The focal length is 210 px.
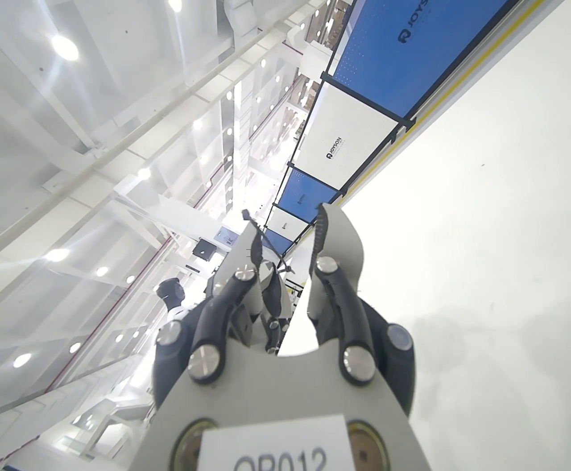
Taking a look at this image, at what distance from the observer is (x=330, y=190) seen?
10.477 feet

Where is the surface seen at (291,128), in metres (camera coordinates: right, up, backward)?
(0.106, 3.720, -7.740)

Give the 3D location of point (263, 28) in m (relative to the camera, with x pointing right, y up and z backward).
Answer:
(-0.895, 6.630, -6.698)

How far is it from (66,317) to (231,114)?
7507 millimetres

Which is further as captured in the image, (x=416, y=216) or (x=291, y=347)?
(x=291, y=347)

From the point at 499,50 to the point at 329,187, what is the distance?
2.079 meters

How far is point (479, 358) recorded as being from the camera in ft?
0.516

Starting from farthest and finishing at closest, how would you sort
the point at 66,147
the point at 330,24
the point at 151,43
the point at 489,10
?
the point at 330,24
the point at 151,43
the point at 66,147
the point at 489,10

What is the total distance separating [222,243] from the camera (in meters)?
4.901

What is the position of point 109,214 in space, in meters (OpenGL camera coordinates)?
(-4.566, 0.278, -4.986)

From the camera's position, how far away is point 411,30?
1545 mm

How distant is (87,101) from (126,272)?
462.9 cm

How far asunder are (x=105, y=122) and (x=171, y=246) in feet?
12.422

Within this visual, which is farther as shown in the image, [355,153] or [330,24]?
[330,24]

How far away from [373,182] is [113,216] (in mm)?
6629

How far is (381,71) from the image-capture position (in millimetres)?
1810

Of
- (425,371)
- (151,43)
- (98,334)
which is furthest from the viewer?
(98,334)

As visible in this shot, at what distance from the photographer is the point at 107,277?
18.475 feet

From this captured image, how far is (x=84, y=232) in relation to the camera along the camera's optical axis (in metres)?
4.595

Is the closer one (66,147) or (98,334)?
(66,147)

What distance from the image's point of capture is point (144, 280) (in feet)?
20.923

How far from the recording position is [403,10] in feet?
4.865

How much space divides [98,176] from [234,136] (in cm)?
426.7
